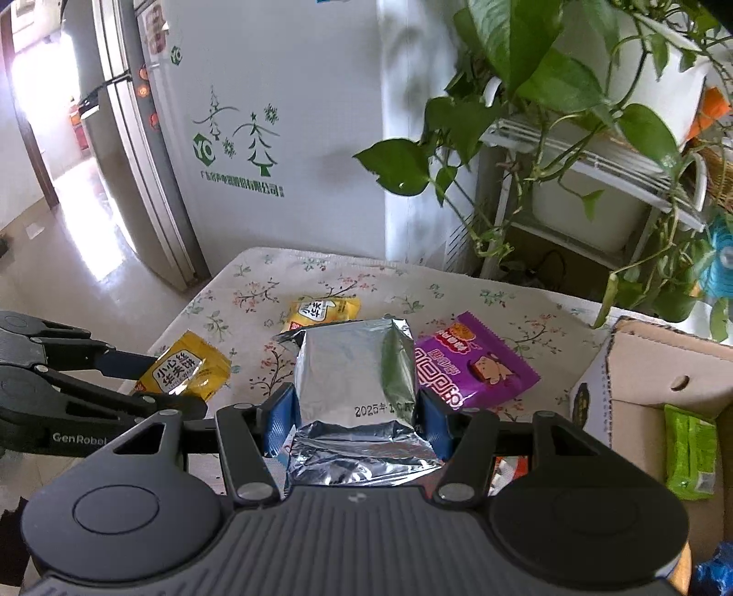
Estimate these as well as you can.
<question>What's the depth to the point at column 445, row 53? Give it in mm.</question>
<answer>Maybe 275mm.</answer>
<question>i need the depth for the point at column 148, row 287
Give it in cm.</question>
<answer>83.7cm.</answer>
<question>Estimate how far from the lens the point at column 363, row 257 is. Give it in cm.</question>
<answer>The depth is 38.6cm.</answer>
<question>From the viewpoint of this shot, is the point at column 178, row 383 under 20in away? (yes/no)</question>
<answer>Yes</answer>
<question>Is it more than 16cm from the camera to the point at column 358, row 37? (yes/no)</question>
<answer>Yes</answer>
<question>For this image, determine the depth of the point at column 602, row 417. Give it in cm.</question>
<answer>Roughly 15.9cm from the viewpoint.</answer>
